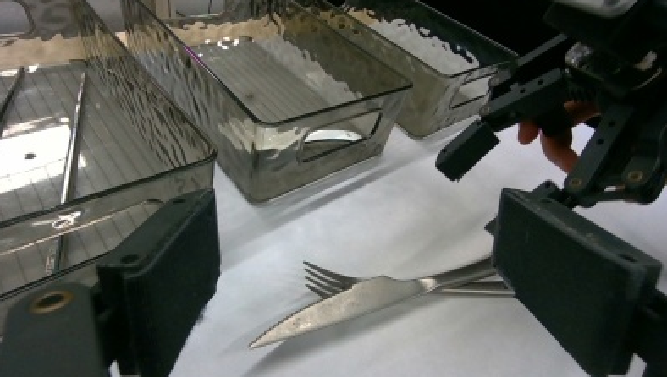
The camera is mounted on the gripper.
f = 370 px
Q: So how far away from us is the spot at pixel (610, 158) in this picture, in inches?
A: 6.9
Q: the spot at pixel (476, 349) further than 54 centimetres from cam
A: no
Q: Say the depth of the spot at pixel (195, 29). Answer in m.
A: 0.422
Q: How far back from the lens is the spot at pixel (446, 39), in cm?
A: 48.4
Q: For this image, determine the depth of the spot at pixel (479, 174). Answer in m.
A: 0.372
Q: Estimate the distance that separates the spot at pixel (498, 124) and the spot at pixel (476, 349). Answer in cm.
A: 14.4
